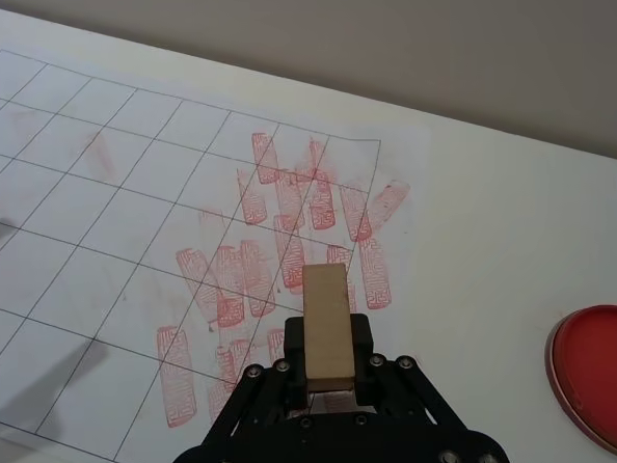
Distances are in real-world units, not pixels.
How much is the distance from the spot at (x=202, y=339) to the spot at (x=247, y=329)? Approximately 2.1 cm
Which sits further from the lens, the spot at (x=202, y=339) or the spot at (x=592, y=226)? The spot at (x=592, y=226)
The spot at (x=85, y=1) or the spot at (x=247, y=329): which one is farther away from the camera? The spot at (x=85, y=1)
